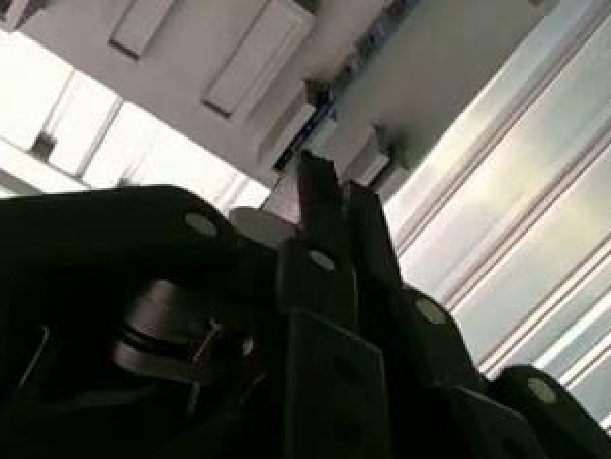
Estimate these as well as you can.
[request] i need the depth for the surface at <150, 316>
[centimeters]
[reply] 10.9 cm
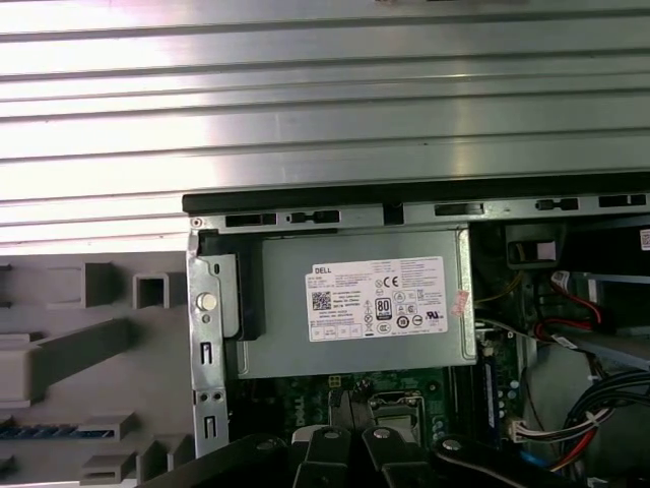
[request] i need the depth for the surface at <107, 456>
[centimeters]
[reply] 35.8 cm
